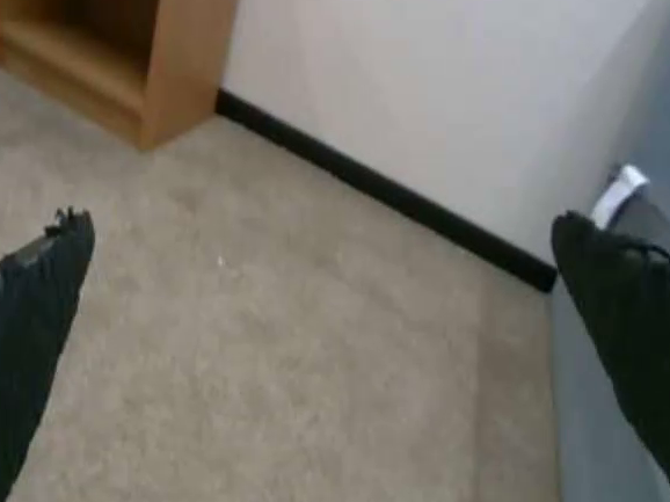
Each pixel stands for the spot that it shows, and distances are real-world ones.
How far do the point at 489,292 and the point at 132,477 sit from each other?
80.4 cm

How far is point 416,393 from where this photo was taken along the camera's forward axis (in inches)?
33.09

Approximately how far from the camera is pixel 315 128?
4.276 feet

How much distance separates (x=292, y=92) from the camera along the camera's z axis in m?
1.297

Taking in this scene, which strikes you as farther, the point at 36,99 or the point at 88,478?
the point at 36,99

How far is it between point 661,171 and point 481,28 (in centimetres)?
38.3

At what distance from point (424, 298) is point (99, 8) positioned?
0.929 meters

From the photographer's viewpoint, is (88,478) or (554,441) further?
(554,441)

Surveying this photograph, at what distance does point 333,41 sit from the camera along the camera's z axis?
1245 millimetres

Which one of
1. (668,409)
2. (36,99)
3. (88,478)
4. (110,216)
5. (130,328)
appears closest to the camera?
(668,409)

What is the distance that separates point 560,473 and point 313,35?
2.693ft

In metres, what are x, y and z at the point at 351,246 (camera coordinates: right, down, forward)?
(0.030, -0.007, 1.096)

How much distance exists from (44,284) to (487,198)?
1.211m

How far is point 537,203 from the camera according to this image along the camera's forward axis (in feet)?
4.013

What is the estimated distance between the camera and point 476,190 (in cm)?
124.6

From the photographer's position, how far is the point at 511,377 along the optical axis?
0.969 m

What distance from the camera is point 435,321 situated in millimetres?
1008

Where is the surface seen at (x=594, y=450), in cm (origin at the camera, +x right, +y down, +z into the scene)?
(29.7, 17.3, 68.6)

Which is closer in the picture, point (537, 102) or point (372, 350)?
point (372, 350)

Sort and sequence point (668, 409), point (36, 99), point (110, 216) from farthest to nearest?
point (36, 99)
point (110, 216)
point (668, 409)

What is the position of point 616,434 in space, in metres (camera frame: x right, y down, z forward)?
(0.295, 0.145, 0.629)

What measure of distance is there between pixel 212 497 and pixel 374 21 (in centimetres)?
87.2

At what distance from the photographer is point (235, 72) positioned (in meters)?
1.320
